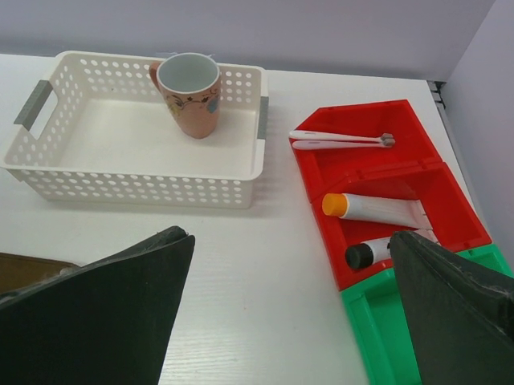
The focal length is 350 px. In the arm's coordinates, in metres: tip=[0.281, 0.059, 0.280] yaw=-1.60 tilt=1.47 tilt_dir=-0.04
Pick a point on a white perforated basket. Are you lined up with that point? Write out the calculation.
White perforated basket: at (110, 152)
Spot straight below the gripper: (266, 348)
Offset right in the image: about -0.238 m
Offset up in the image: about 0.253 m
Image right, in the arm's axes = (cos(yaw), sin(yaw)) = (cos(-1.60), sin(-1.60)) = (-0.029, -1.000)
Image up, in the arm's axes = (-sin(yaw), cos(yaw)) = (1.000, -0.029)
Move = offset right * image right + offset up * image up = -0.238 * (-0.029, -1.000) + 0.253 * (1.000, -0.029) = (0.260, 0.231) m
New position = tip + move = (0.281, 0.059) + (0.260, 0.231) = (0.541, 0.290) m
Length of the move = sqrt(0.260^2 + 0.231^2) = 0.348 m
Lined up (within 0.02 m)? 0.348 >= 0.02, so no
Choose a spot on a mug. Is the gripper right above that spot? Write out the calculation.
Mug: at (186, 75)
Spot straight below the gripper: (266, 348)
Offset right in the image: about -0.131 m
Offset up in the image: about 0.328 m
Image right, in the arm's axes = (cos(yaw), sin(yaw)) = (cos(-1.60), sin(-1.60)) = (-0.029, -1.000)
Image up, in the arm's axes = (-sin(yaw), cos(yaw)) = (1.000, -0.029)
Move = offset right * image right + offset up * image up = -0.131 * (-0.029, -1.000) + 0.328 * (1.000, -0.029) = (0.332, 0.121) m
New position = tip + move = (0.281, 0.059) + (0.332, 0.121) = (0.613, 0.180) m
Length of the move = sqrt(0.332^2 + 0.121^2) = 0.353 m
Lined up (within 0.02 m)? 0.353 >= 0.02, so no
